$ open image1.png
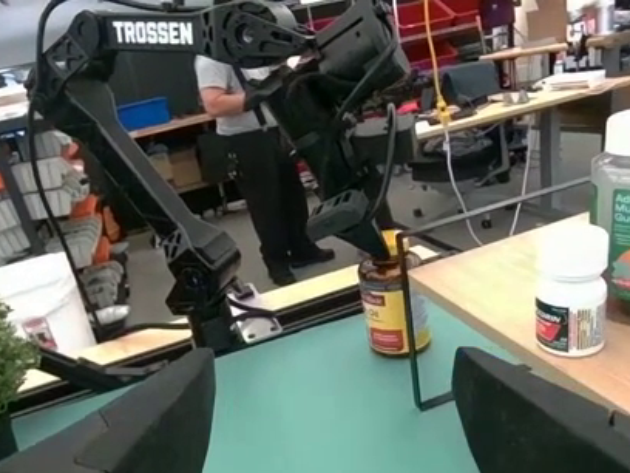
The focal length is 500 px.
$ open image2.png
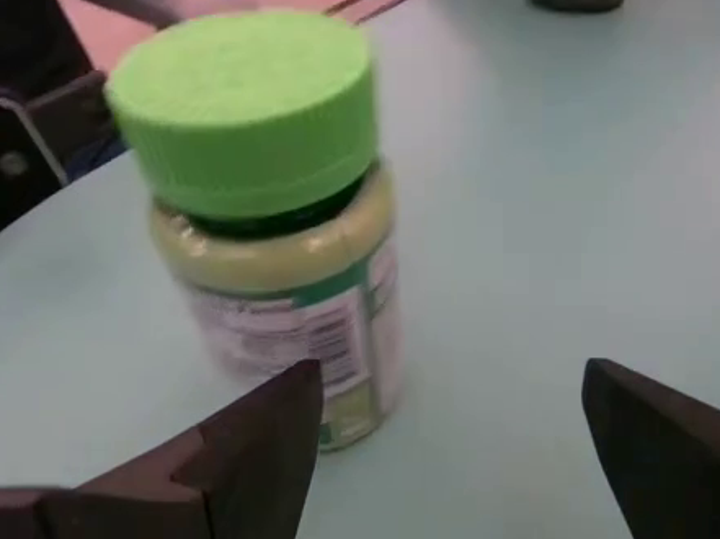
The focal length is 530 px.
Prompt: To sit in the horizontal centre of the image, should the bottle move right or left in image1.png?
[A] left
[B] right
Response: [A] left

